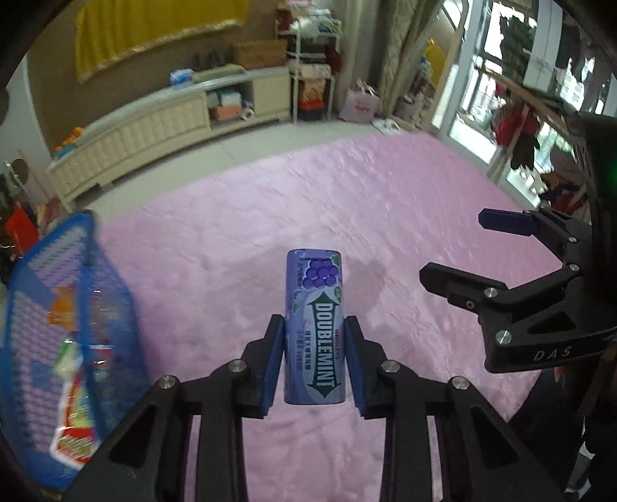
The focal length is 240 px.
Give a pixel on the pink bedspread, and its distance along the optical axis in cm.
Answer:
(347,201), 38.3 cm

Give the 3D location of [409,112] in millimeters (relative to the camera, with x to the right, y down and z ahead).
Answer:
(877, -1298, 1683)

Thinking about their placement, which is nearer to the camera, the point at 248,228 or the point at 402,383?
the point at 402,383

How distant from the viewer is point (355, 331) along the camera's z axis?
0.333ft

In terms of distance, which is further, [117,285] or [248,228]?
[248,228]

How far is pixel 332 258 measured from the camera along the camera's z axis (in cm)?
12.2

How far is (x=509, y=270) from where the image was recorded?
1.060 ft

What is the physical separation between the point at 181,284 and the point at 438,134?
1.935 meters

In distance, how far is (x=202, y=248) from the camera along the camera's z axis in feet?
1.015

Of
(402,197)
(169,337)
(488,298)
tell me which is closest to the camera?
(488,298)

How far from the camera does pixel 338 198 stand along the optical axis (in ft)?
1.265

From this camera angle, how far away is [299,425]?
19.2 cm

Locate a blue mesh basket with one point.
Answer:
(46,270)

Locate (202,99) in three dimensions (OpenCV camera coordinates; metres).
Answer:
(-0.627, -0.918, 1.029)

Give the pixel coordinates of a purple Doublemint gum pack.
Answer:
[314,328]

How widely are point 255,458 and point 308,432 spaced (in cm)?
6.2

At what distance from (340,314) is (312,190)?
31.5 centimetres

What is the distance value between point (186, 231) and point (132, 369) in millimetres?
226

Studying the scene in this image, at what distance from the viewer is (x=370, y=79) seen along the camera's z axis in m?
1.412

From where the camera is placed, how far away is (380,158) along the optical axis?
1.558ft
